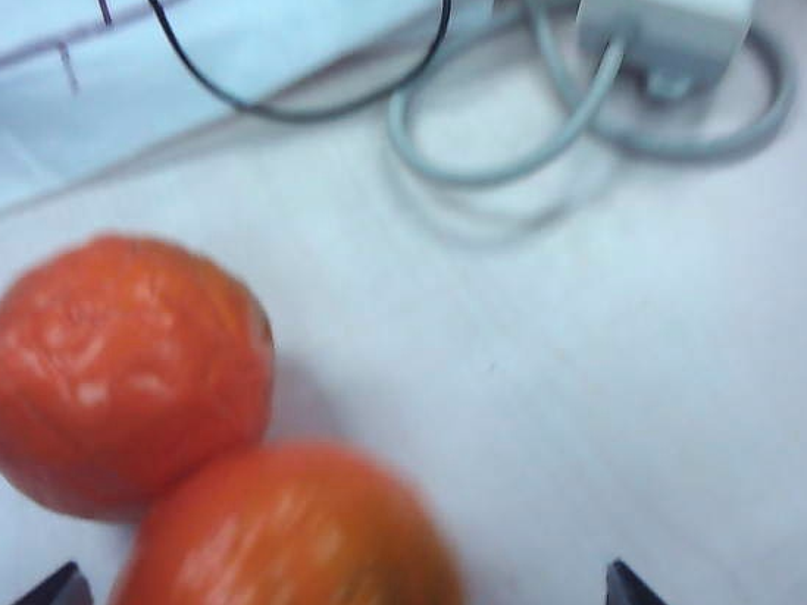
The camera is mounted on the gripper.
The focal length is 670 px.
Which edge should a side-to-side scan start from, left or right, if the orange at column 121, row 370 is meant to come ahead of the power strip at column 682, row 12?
left
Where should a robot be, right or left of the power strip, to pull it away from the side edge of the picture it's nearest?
left
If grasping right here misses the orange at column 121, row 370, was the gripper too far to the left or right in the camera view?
right
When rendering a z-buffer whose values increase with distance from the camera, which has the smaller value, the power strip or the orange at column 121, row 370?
the orange
